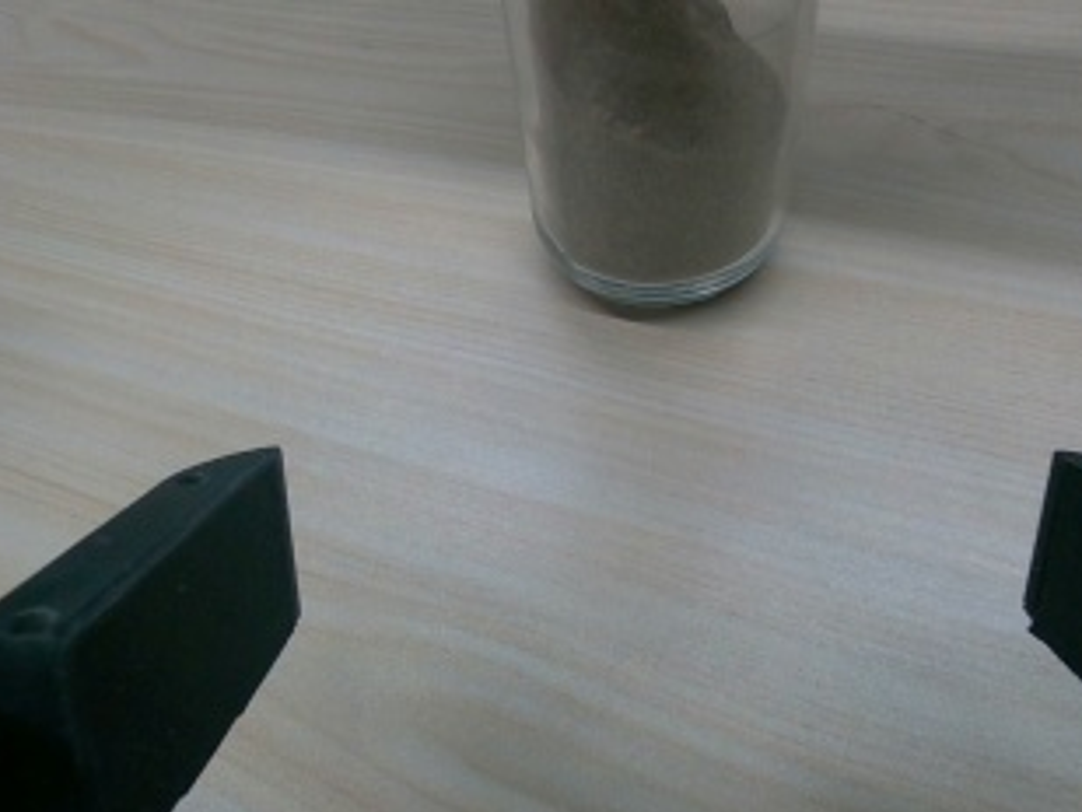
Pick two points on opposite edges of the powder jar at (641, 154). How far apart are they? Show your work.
Physical size ~ 5.2 cm
Opposite edges: (526, 154), (786, 154)
Size in the image = 786 - 526 = 260 px
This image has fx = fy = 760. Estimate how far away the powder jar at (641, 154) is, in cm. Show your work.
Distance = focal length * physical size / size in the image = 760 * 5.2 / 260 = 15.2 cm
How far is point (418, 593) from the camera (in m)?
0.131
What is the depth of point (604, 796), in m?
0.108
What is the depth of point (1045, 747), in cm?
10.8
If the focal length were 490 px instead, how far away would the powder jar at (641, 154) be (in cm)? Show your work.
Distance = focal length * physical size / size in the image = 490 * 5.2 / 260 = 9.8 cm
